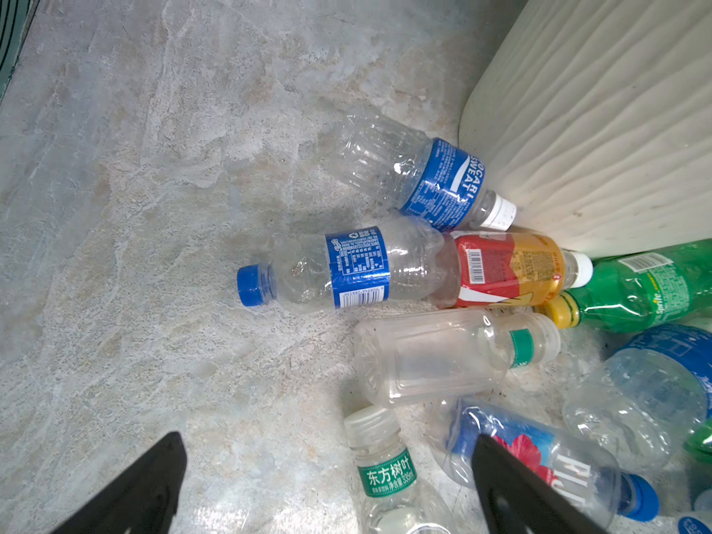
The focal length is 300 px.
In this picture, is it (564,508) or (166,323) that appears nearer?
(564,508)

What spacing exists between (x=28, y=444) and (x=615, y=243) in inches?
18.58

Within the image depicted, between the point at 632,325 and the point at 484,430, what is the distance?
0.164 metres

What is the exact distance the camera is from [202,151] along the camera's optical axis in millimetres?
269

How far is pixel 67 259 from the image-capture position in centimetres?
22.6

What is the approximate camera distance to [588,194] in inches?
8.83

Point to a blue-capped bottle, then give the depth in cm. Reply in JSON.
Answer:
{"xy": [351, 268], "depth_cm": 21.5}

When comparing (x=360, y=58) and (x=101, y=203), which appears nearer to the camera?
(x=101, y=203)

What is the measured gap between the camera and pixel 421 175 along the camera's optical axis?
0.242 m

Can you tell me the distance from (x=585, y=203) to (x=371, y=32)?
0.879 ft

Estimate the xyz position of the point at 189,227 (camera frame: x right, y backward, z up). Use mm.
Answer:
(-148, -253, 32)

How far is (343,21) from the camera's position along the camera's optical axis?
0.333 metres

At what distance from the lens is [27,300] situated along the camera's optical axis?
0.702 ft

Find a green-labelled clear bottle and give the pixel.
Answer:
(386,476)

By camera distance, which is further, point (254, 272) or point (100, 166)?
point (100, 166)

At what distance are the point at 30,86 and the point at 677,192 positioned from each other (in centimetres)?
49.8

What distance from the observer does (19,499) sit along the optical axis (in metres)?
0.187

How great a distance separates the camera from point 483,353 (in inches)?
8.89

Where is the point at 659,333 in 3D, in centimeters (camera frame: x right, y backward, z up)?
(25.2, -27.6, -5.2)
